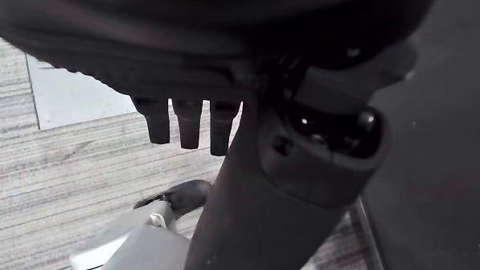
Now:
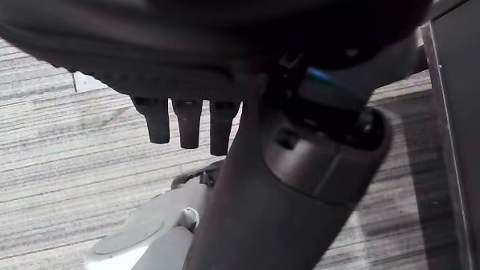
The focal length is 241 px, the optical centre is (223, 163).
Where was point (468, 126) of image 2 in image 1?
out of view
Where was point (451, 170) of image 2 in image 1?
out of view
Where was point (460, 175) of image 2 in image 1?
out of view
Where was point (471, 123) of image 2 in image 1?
out of view
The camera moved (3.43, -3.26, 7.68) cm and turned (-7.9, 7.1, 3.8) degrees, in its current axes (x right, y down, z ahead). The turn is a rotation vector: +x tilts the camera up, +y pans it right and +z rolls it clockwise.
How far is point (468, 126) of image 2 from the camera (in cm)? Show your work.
Match in image 1: out of view, so can't triangulate
Depth ≈ 55.2 cm
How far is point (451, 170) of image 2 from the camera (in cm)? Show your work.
Match in image 1: out of view, so can't triangulate
Depth ≈ 55.6 cm
